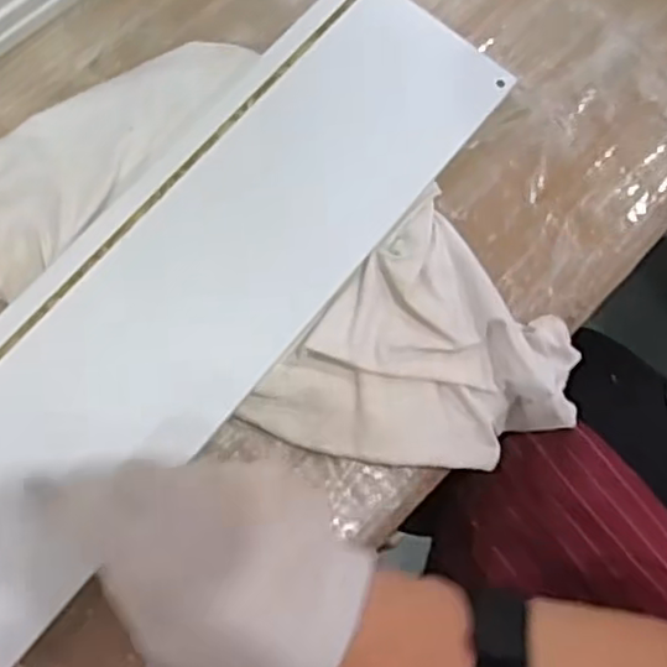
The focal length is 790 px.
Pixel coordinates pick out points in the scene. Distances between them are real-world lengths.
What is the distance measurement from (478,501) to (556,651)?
6.78 inches

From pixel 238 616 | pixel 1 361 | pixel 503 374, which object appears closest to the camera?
pixel 238 616

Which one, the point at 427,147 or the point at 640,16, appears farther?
the point at 640,16

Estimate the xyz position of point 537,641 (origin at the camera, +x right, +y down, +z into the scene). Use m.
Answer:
(0.077, 0.119, 0.320)

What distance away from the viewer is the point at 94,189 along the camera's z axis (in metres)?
0.409

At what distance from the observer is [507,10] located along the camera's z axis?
19.59 inches

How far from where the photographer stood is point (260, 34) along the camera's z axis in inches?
18.29

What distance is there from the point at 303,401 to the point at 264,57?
19.5 cm

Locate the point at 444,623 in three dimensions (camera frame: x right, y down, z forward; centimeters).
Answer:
(4.2, 11.4, 32.3)

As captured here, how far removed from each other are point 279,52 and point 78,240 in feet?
0.512

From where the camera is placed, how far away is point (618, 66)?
0.494 metres

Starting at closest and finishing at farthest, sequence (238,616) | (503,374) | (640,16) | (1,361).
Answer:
1. (238,616)
2. (1,361)
3. (503,374)
4. (640,16)

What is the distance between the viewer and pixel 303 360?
40.4 cm

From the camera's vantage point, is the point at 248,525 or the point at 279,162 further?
the point at 279,162

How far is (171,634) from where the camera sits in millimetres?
313

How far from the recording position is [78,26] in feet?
1.493

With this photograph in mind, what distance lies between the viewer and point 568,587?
1.511 feet

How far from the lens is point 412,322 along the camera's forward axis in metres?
0.415

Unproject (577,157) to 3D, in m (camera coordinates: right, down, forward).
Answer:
(0.137, -0.101, 0.472)

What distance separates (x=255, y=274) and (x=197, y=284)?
31 mm

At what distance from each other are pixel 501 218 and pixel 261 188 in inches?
5.40

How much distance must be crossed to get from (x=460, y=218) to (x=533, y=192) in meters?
0.046
